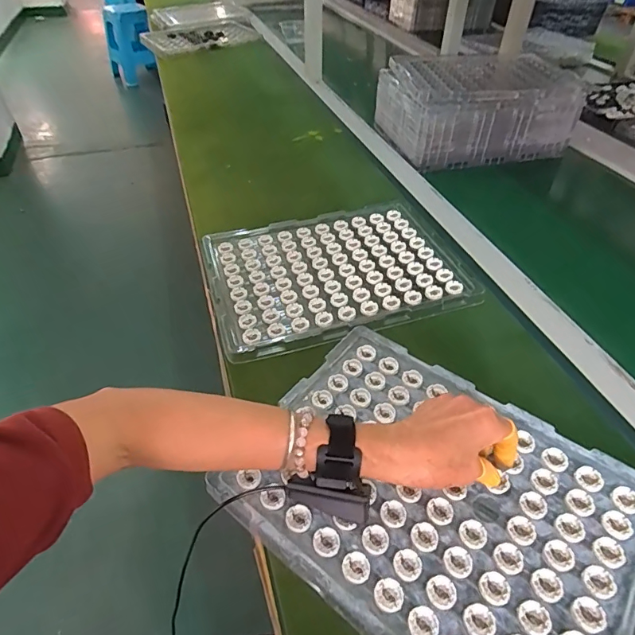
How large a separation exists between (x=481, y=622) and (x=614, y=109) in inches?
49.03

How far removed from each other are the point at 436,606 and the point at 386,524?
69 millimetres

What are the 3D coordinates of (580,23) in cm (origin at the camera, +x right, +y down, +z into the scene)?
(104.2, -116.5, 175.9)

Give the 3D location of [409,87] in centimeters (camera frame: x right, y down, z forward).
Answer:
(18.3, -45.9, 88.6)

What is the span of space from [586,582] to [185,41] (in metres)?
1.891

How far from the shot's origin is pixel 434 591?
0.351m

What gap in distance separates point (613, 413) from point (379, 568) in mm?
317

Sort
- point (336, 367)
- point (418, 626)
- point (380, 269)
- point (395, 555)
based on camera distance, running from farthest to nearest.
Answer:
point (380, 269)
point (336, 367)
point (395, 555)
point (418, 626)

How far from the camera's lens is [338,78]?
1.330 metres

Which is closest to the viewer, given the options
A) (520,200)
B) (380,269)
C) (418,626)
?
(418,626)

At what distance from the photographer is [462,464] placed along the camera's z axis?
35.3cm

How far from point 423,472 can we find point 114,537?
0.976 m

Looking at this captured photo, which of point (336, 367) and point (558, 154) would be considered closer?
point (336, 367)

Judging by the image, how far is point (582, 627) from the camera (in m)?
0.331

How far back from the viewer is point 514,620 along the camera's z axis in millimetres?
336

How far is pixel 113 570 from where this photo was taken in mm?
1009

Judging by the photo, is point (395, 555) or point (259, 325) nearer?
point (395, 555)

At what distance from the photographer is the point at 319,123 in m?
1.040

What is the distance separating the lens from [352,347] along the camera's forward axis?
1.749ft

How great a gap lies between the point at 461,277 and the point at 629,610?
40.5cm

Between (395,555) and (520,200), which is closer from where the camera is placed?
(395,555)

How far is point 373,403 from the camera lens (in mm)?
478

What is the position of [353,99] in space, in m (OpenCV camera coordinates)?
(0.113, -0.680, 1.389)
